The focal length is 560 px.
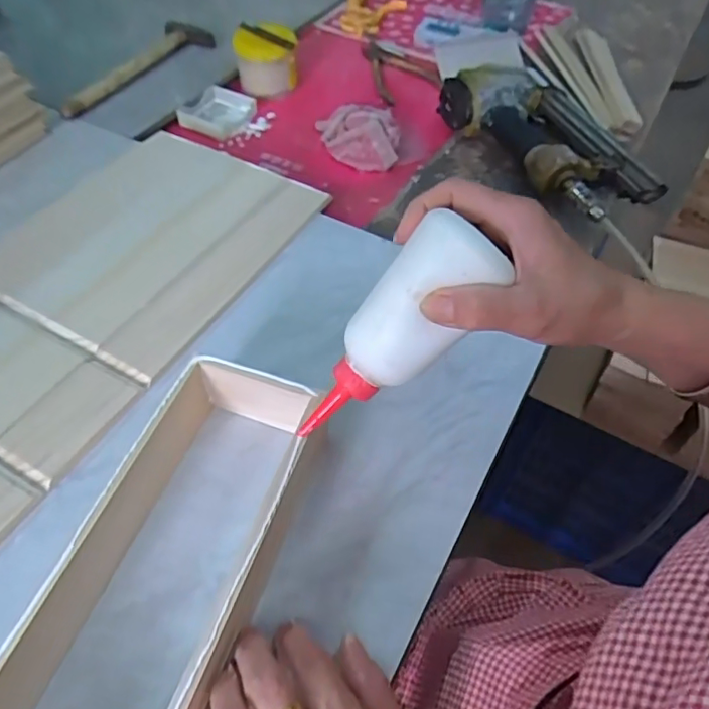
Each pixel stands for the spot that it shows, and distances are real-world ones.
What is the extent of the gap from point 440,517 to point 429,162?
0.437 metres

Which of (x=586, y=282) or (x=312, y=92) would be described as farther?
(x=312, y=92)

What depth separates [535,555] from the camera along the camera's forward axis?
102.7 cm

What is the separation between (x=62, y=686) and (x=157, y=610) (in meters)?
0.061

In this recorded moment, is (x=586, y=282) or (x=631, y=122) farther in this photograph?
(x=631, y=122)

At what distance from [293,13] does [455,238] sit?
0.864 meters

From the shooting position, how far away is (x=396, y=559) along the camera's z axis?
36.8cm

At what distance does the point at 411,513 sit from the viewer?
38.4 centimetres

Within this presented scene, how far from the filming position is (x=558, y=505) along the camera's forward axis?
94.3 centimetres

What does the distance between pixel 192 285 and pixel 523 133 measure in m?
0.420

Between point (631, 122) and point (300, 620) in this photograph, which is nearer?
point (300, 620)

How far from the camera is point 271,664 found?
0.906ft

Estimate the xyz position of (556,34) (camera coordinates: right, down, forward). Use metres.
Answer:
(0.305, -0.484, 0.851)

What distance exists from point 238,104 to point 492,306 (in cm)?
57.1

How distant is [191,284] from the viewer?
501mm

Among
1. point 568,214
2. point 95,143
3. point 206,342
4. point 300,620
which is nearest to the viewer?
point 300,620

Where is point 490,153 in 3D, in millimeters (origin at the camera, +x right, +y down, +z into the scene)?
(162, -239, 670)

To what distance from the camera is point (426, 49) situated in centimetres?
82.6

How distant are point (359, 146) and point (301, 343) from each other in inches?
11.15

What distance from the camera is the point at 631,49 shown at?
0.859 meters

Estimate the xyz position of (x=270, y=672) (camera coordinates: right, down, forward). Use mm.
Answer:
(-41, 153, 272)

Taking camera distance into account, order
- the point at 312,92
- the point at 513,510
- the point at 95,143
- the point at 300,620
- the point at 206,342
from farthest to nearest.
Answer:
1. the point at 513,510
2. the point at 312,92
3. the point at 95,143
4. the point at 206,342
5. the point at 300,620

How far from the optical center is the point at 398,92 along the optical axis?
76.4cm
